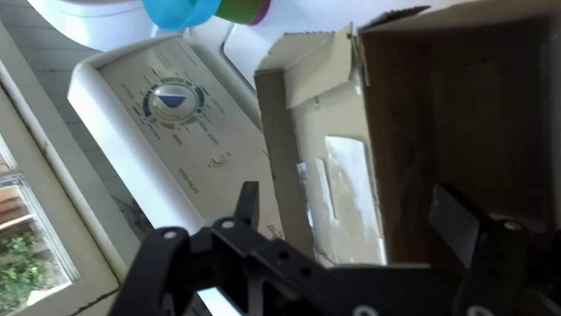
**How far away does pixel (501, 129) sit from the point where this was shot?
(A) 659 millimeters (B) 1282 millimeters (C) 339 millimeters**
(C)

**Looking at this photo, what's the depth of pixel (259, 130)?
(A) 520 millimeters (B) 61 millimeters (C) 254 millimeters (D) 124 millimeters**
(A)

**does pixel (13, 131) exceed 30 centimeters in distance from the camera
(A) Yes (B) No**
(A)

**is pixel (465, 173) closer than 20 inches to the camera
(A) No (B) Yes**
(B)

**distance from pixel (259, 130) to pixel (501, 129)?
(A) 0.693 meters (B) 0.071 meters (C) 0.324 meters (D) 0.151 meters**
(C)

